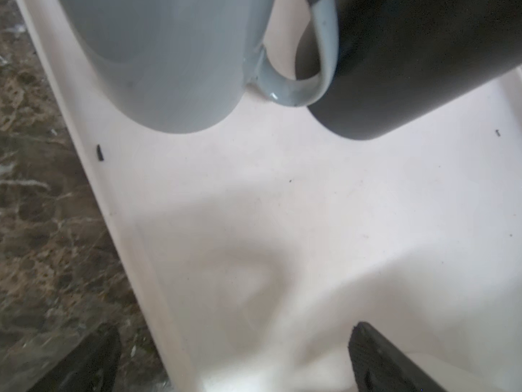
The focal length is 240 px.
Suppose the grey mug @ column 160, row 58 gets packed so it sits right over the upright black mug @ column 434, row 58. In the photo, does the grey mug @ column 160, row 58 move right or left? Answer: Right
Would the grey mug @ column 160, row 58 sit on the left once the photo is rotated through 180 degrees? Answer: No
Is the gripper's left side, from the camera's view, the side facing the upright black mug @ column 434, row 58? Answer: No
